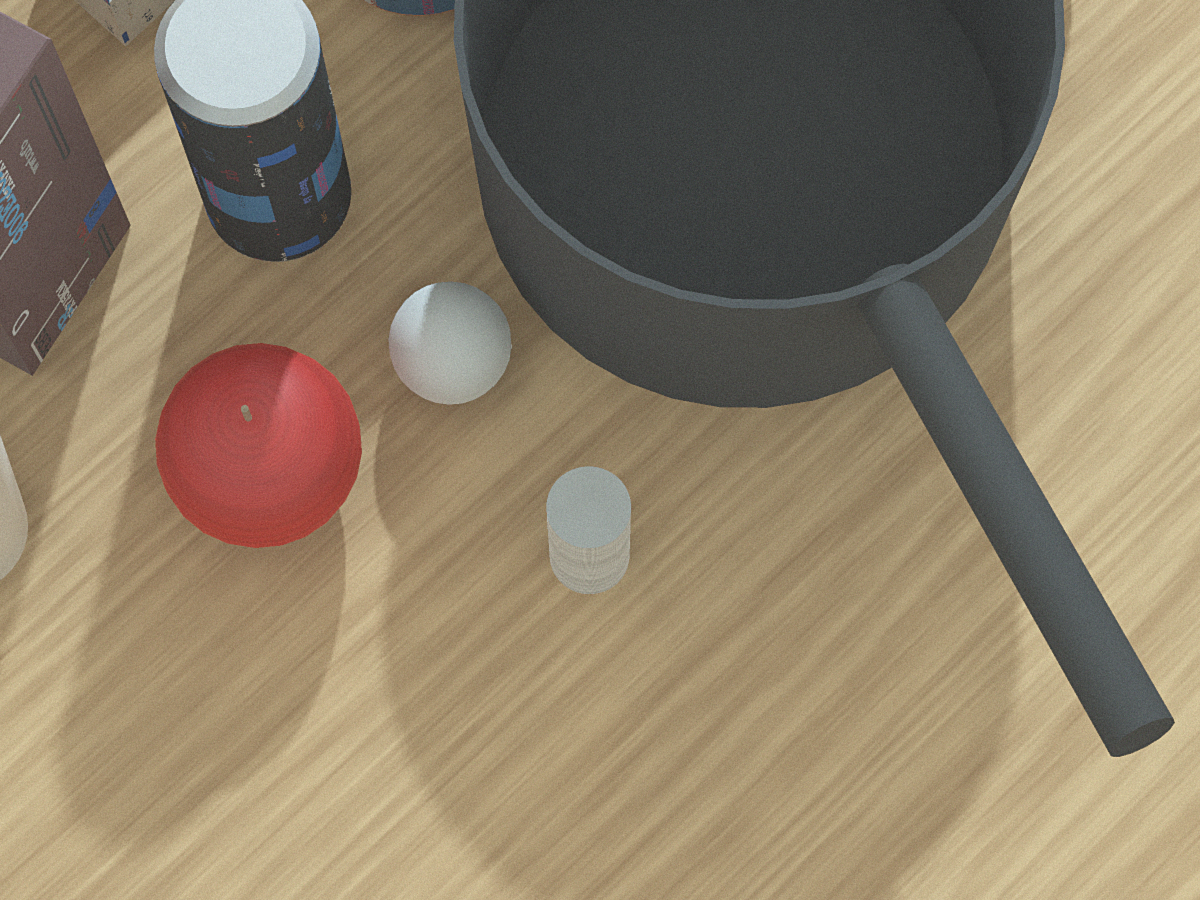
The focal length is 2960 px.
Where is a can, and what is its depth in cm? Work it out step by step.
Location: (256, 122)
Opposite edges: (181, 141), (334, 108)
Apparent size = √((334 - 181)² + (141 - 108)²) = 157 px
Physical size ≈ 5.1 cm
Depth = focal length · physical size / apparent size = 2960 · 5.1 / 157 = 96.2 cm
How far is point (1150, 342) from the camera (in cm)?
105.8
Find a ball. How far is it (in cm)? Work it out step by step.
Location: (450, 343)
Opposite edges: (407, 386), (492, 300)
Apparent size = √((492 - 407)² + (386 - 300)²) = 121 px
Physical size ≈ 4.2 cm
Depth = focal length · physical size / apparent size = 2960 · 4.2 / 121 = 102.7 cm
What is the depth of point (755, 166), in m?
1.073
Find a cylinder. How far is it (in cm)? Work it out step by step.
Location: (589, 529)
Opposite edges: (548, 530), (629, 530)
Apparent size = 629 - 548 = 81 px
Physical size ≈ 2.7 cm
Depth = focal length · physical size / apparent size = 2960 · 2.7 / 81 = 98.7 cm
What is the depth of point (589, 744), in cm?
101.7
